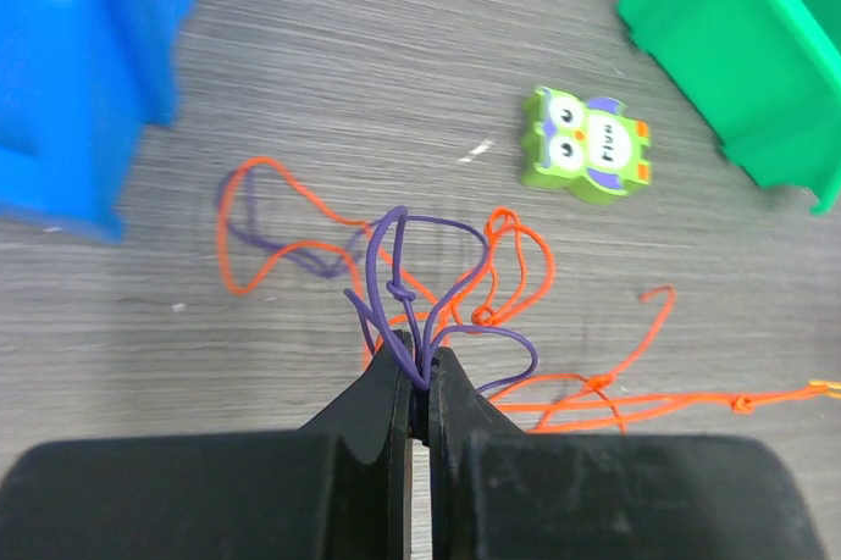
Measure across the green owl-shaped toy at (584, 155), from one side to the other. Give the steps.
Physical size: about 5.3 cm
Opposite edges: (577, 196), (594, 98)
Apparent size = sqrt((594 - 577)^2 + (196 - 98)^2) = 99 px
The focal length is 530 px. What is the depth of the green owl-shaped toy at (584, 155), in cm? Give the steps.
Distance from the camera = focal length * physical size / apparent size = 530 * 5.3 / 99 = 28.4 cm
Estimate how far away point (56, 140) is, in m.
0.142
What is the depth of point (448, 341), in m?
0.251
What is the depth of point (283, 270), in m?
0.232
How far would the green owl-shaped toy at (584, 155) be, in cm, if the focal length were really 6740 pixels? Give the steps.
Distance from the camera = focal length * physical size / apparent size = 6740 * 5.3 / 99 = 360.8 cm
